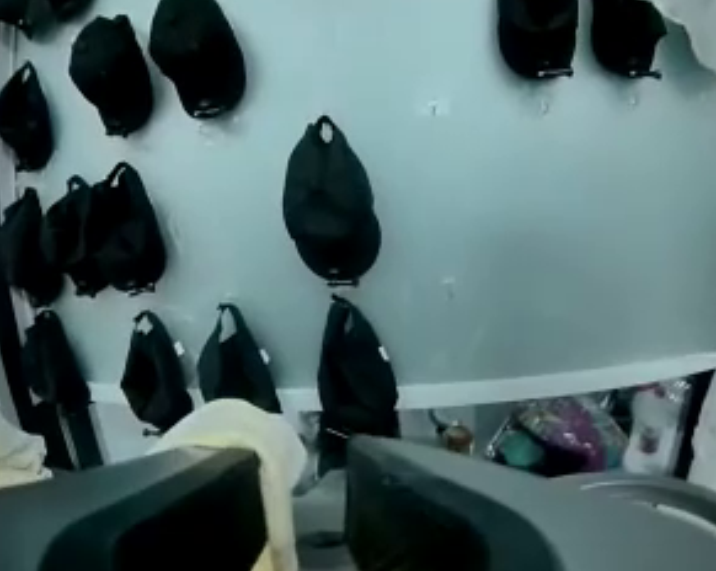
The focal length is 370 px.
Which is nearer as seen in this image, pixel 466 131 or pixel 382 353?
pixel 466 131

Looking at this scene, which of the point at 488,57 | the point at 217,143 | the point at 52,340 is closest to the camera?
the point at 488,57

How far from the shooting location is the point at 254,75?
58.5 cm

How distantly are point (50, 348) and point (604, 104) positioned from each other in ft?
3.990

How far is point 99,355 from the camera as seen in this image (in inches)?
28.83

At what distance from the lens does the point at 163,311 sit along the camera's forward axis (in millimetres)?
693

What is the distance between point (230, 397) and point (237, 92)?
54.5 centimetres

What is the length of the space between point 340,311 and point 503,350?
0.295 m

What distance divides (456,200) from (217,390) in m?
0.518

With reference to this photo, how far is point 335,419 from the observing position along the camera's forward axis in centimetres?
63.6

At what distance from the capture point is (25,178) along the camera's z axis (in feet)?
2.176

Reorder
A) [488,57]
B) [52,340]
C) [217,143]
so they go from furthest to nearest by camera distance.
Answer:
[52,340] > [217,143] > [488,57]

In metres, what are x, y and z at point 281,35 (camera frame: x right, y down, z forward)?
(-0.126, -0.444, 0.567)

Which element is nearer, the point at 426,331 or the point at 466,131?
the point at 466,131

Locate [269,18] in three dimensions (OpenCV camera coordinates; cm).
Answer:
(-14.9, -48.3, 56.1)

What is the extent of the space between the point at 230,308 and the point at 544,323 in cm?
56.2

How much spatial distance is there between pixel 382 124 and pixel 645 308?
576 mm

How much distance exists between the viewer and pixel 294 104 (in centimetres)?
59.1

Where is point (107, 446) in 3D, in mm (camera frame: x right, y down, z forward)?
(-657, 451, 829)

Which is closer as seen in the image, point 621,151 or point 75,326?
point 621,151

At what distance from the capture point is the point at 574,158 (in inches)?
22.46

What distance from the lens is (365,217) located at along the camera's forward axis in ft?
1.784

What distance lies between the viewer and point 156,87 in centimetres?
60.3
